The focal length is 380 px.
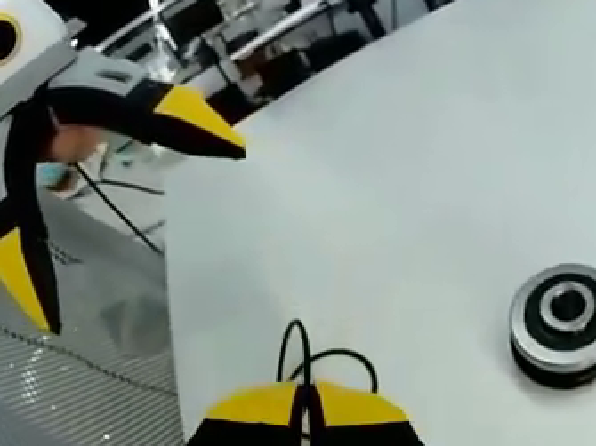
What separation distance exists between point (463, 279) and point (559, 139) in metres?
0.12

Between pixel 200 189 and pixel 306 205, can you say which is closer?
pixel 306 205

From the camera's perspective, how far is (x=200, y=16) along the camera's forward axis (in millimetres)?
2860

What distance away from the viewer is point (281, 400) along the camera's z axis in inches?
3.59

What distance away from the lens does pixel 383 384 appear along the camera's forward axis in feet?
0.45

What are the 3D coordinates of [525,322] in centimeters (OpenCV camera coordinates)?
(7.4, 3.4, 10.5)

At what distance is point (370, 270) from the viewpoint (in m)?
0.19

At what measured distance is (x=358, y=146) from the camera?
0.32 m

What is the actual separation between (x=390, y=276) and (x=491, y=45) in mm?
343

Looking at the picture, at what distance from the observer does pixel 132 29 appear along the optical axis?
3.65 m

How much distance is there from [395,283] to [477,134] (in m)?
0.14

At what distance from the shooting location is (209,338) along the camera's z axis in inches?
8.31

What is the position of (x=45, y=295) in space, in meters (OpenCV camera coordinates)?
(-0.094, 0.029, 0.117)

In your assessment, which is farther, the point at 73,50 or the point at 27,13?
the point at 73,50

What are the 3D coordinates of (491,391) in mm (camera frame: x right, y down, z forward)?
(67, 60, 110)

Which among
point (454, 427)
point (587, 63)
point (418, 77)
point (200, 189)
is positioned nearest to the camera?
point (454, 427)

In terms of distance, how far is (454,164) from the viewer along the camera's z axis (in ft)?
0.74

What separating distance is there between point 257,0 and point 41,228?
4357 millimetres

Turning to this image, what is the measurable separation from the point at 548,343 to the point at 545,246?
2.53 inches

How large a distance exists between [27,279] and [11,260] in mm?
13

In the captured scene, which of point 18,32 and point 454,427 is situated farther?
point 18,32

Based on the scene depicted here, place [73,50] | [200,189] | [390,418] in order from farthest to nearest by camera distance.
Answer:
1. [200,189]
2. [73,50]
3. [390,418]

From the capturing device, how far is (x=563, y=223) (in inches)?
5.70
